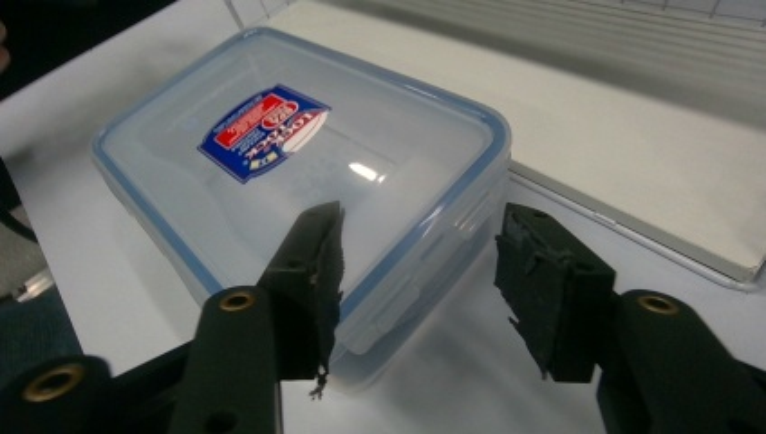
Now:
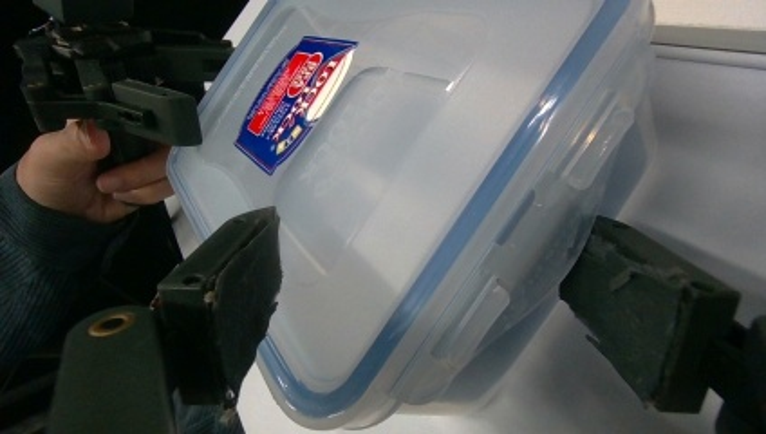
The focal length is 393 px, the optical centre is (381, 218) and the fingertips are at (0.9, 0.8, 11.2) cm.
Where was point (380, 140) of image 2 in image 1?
[348, 181]
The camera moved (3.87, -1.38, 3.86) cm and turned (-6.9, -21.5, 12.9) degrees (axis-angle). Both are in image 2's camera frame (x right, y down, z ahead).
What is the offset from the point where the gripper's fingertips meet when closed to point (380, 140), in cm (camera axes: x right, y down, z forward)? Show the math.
Same point in image 1: (348, 181)
Lens distortion: small
With the camera's turn undone = (348, 181) rotated by (6.9, 21.5, -12.9) degrees = (485, 122)
Disparity in x = 485 − 380 = 105 px
Pixels from centre = 485 − 381 = 104 px
Depth = (focal length × move right − pixels from centre × move ahead) / disparity = (393 × 3.87 − 104 × 3.86) / 105 = (1520.91 − 401.44) / 105 = 1119.47 / 105 = 10.7 cm
Right of the camera = (x − centre x) × depth / focal length = (380 − 381) × 10.7 / 393 = 0.0 cm
Down from the camera = (y − centre y) × depth / focal length = (140 − 218) × 10.7 / 393 = -2.1 cm
Offset = (right, down, depth) − fingertips = (0.0, -2.1, 10.7) − (0.9, 0.8, 11.2) = (-0.9, -2.9, -0.5) cm
Between the fingers? no
